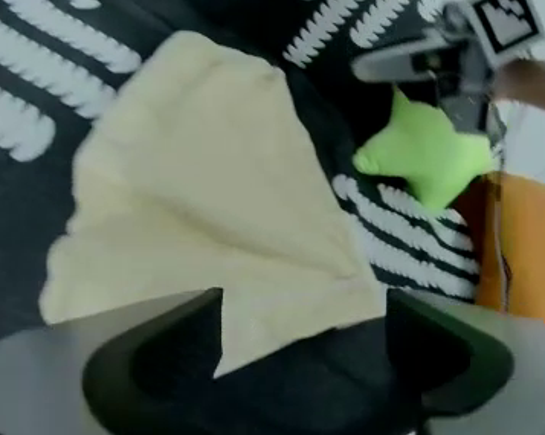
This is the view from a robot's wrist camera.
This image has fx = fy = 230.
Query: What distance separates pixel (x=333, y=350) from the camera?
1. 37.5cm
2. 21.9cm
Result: 2. 21.9cm
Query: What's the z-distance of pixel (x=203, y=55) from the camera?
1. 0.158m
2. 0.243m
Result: 2. 0.243m
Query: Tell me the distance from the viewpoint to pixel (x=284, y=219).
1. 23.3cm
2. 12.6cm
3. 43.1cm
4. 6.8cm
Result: 1. 23.3cm
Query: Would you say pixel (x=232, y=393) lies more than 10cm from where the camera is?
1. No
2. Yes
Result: 2. Yes
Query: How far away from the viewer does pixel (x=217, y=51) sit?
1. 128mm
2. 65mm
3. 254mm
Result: 3. 254mm
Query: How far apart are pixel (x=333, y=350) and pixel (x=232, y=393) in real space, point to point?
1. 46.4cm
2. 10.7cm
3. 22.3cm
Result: 2. 10.7cm
